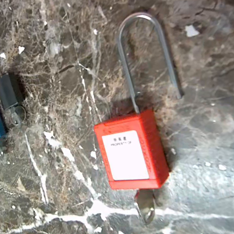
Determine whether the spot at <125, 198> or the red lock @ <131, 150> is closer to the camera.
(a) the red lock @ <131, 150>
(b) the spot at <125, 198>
a
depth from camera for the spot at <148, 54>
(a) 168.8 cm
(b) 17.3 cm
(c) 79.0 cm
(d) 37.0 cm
b
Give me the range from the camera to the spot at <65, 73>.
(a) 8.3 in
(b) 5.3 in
a
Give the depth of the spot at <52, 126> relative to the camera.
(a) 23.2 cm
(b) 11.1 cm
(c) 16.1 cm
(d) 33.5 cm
a
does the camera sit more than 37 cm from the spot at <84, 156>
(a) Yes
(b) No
b
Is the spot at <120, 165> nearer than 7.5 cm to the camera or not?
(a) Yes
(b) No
b
